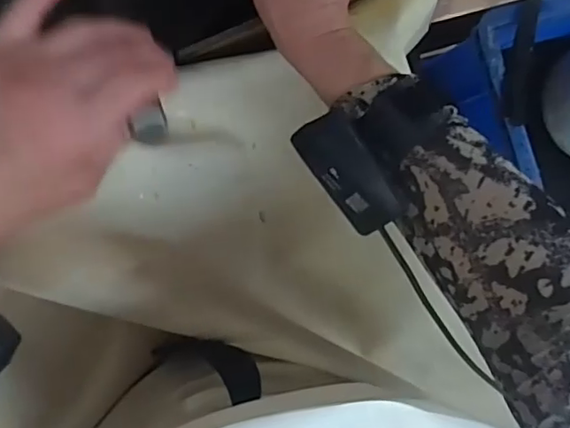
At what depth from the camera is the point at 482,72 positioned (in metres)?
0.541

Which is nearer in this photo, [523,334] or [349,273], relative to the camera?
[523,334]

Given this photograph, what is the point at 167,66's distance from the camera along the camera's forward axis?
31.1 centimetres

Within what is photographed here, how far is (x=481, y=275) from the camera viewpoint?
1.028ft

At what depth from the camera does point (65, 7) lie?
389 millimetres

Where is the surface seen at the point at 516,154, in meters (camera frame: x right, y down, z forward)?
(0.207, -0.055, 0.525)

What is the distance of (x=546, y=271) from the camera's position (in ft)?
0.961

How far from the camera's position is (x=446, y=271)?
332 mm

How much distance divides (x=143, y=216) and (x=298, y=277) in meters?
0.120

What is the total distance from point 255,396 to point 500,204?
0.547 feet

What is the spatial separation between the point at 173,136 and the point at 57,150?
0.150 metres

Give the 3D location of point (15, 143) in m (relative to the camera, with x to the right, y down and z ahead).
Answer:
(-0.126, -0.033, 0.259)

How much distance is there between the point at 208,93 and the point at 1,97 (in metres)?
0.174

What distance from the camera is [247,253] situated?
41.9cm

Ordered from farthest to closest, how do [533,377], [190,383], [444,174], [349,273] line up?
1. [349,273]
2. [190,383]
3. [444,174]
4. [533,377]

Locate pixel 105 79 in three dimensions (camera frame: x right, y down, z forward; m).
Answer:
(-0.087, -0.065, 0.269)

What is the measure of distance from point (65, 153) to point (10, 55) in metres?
0.058

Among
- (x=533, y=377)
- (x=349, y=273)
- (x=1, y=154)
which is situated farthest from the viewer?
(x=349, y=273)

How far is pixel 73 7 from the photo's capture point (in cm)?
38.8

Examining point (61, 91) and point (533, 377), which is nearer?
point (61, 91)

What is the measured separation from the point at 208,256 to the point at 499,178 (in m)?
0.204

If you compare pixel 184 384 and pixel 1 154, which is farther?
pixel 184 384

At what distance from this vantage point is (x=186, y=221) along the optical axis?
41.4 cm
